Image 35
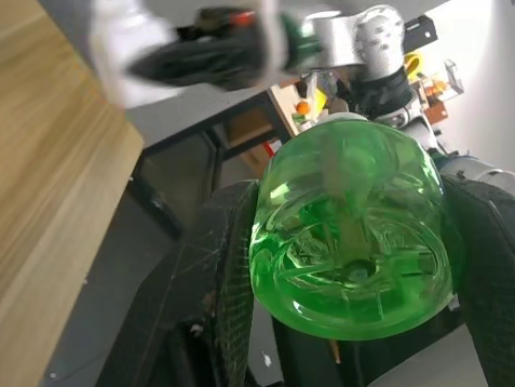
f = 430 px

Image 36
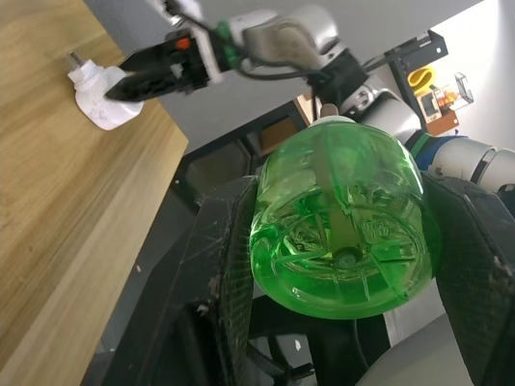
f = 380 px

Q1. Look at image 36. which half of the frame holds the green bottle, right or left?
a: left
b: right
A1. b

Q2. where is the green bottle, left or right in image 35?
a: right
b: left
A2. a

